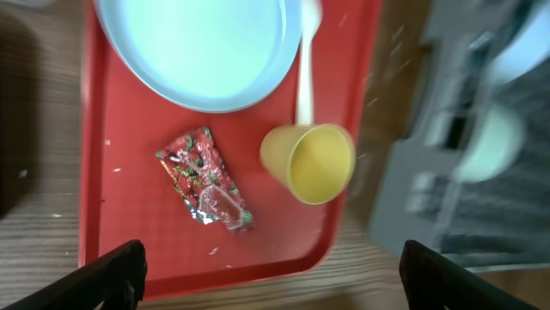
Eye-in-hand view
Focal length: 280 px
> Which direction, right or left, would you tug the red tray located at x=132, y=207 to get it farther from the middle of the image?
left
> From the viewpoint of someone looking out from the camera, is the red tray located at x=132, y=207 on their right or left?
left
